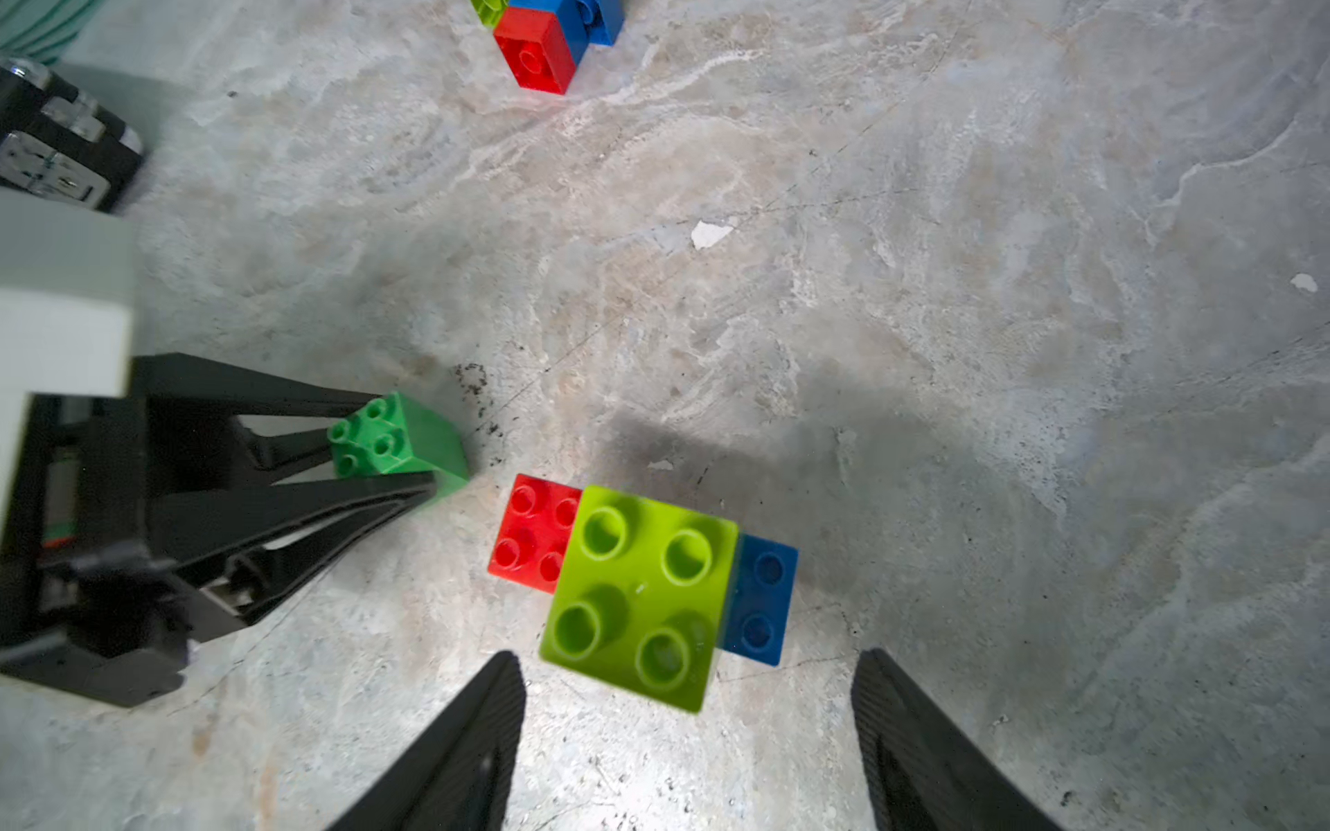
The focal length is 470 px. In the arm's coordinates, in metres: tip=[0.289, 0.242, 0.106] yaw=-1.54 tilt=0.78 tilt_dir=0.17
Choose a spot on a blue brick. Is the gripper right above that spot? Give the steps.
Blue brick: at (762, 598)
Spot straight below the gripper: (680, 677)
Error right in the picture ~ 0.018 m
Error up in the picture ~ 0.012 m
Picture right, in the arm's axes = (cos(yaw), sin(yaw)) = (cos(-1.54), sin(-1.54)) = (0.031, -1.000)
Picture up, in the arm's axes = (-sin(yaw), cos(yaw)) = (1.000, 0.031)
Move = error right * picture right + error up * picture up = 0.018 * (0.031, -1.000) + 0.012 * (1.000, 0.031) = (0.013, -0.018) m
Goal = tip + move = (0.289, 0.242) + (0.013, -0.018) = (0.302, 0.224) m
Distance to move = sqrt(0.013**2 + (-0.018)**2) = 0.022 m
Lined up (within 0.02 m)? 0.022 >= 0.02, so no
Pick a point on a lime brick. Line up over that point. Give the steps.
Lime brick: at (639, 598)
Spot straight below the gripper: (680, 677)
Error right in the picture ~ -0.006 m
Error up in the picture ~ 0.015 m
Picture right, in the arm's axes = (cos(yaw), sin(yaw)) = (cos(-1.54), sin(-1.54)) = (0.031, -1.000)
Picture up, in the arm's axes = (-sin(yaw), cos(yaw)) = (1.000, 0.031)
Move = error right * picture right + error up * picture up = -0.006 * (0.031, -1.000) + 0.015 * (1.000, 0.031) = (0.015, 0.006) m
Goal = tip + move = (0.289, 0.242) + (0.015, 0.006) = (0.304, 0.248) m
Distance to move = sqrt(0.015**2 + 0.006**2) = 0.016 m
Lined up to begin with (within 0.02 m)? 0.016 < 0.02, so yes
